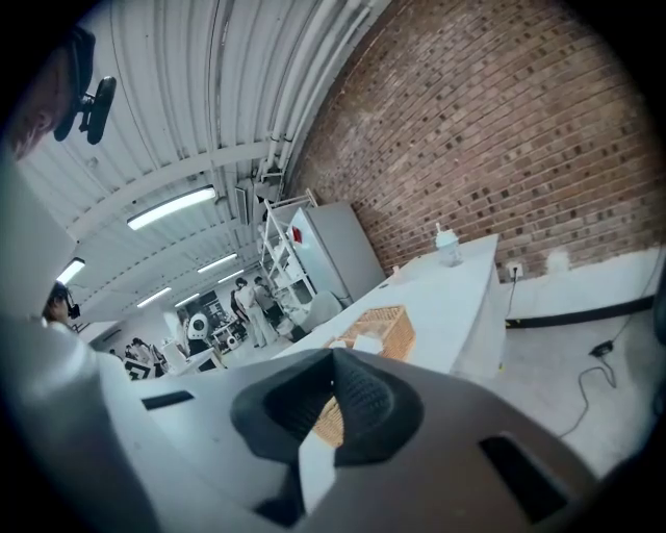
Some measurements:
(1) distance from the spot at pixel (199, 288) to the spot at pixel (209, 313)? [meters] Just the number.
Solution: 0.836
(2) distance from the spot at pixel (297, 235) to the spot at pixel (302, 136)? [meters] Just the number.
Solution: 1.332
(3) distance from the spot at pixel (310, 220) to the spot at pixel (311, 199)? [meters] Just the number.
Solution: 0.839
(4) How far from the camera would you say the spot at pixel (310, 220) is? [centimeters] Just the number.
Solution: 126.1
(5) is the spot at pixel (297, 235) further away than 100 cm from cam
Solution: yes
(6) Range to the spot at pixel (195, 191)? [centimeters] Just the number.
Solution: 140.0
